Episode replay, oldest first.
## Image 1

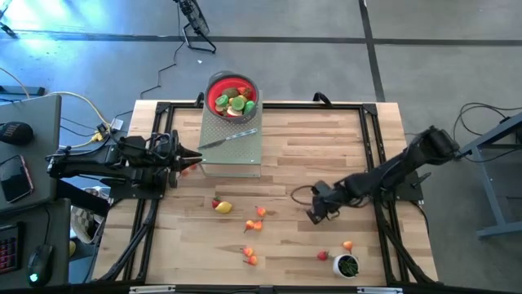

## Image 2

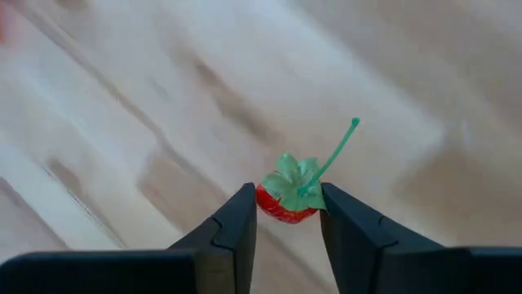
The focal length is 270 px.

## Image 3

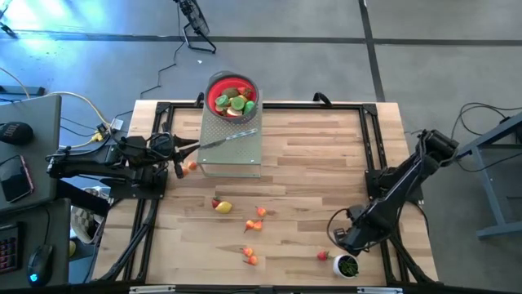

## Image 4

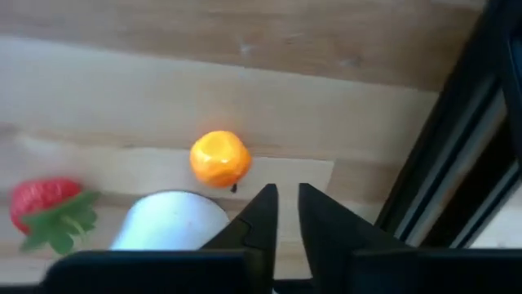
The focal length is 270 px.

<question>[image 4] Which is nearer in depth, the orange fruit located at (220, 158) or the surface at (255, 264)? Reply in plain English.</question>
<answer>The closer one is the surface at (255, 264).</answer>
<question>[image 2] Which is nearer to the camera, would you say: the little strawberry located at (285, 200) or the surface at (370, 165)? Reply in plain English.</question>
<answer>The little strawberry located at (285, 200), by the look of it.</answer>
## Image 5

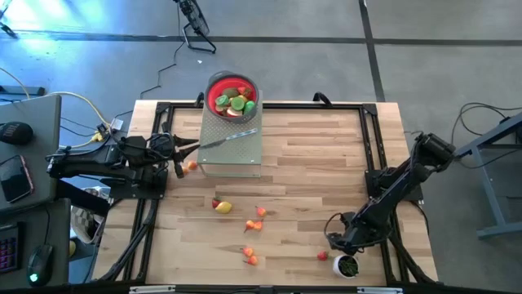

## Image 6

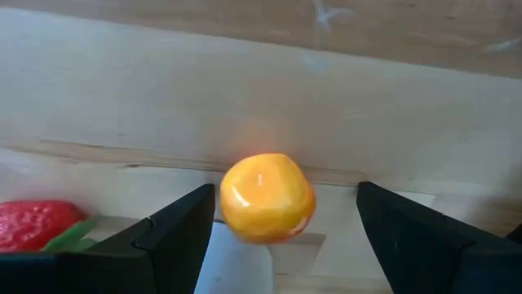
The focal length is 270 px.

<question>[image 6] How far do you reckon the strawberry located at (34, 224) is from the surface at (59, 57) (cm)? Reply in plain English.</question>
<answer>Looks like 6.6 centimeters.</answer>
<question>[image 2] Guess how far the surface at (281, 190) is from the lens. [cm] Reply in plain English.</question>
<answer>It's roughly 9.4 centimeters from the lens.</answer>
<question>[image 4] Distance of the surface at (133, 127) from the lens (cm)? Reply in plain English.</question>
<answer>14.8 centimeters from the camera.</answer>
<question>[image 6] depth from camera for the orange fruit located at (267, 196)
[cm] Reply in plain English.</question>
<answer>About 7.9 centimeters.</answer>
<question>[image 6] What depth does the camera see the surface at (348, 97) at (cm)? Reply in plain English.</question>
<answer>8.4 centimeters.</answer>
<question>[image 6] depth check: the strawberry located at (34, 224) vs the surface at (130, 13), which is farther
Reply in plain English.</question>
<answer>the strawberry located at (34, 224)</answer>
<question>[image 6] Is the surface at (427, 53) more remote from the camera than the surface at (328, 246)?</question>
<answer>No</answer>
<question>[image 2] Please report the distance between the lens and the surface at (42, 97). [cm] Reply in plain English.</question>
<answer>Estimated at 17.5 centimeters.</answer>
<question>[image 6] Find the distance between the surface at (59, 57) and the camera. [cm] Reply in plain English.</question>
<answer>Depth: 7.6 centimeters.</answer>
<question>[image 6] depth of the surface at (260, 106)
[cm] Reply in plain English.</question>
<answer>It's about 8.7 centimeters away.</answer>
